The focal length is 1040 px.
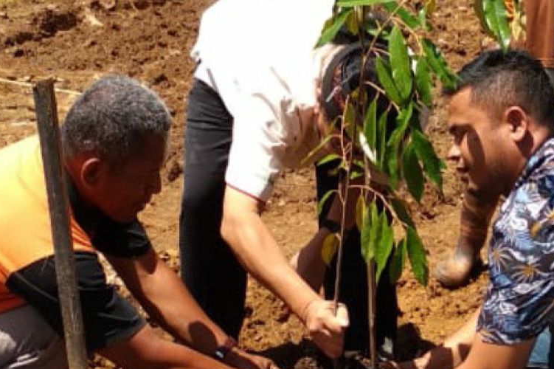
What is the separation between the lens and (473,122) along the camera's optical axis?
2.24m

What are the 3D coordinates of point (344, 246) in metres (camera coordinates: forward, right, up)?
(3.22, 0.21, -0.19)

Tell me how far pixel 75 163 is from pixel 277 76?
1.92 feet

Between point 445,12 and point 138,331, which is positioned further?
point 445,12

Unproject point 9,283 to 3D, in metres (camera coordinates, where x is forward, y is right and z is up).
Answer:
(2.41, -0.61, -0.23)

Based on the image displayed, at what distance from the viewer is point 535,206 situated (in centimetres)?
215

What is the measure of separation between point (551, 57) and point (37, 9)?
19.7 ft

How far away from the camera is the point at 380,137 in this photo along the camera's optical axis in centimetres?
241

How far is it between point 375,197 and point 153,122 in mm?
568

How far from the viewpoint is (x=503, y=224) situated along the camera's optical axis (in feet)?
7.20

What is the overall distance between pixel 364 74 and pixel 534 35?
148cm

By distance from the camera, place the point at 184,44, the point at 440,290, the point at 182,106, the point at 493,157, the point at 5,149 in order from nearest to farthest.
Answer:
the point at 493,157 → the point at 5,149 → the point at 440,290 → the point at 182,106 → the point at 184,44

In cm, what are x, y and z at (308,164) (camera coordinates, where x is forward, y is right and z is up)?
(280, 9, 5)

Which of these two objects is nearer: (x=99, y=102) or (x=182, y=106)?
(x=99, y=102)

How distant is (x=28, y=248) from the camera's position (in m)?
2.37

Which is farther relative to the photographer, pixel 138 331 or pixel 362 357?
pixel 362 357

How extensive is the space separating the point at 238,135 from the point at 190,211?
1.62 feet

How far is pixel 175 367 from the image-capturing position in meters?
2.49

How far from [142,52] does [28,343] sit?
5.27m

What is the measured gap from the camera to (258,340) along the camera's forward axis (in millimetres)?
3758

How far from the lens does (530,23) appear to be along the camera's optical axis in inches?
147

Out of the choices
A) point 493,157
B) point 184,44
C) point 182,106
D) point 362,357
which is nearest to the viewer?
point 493,157

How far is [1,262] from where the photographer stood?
7.82ft
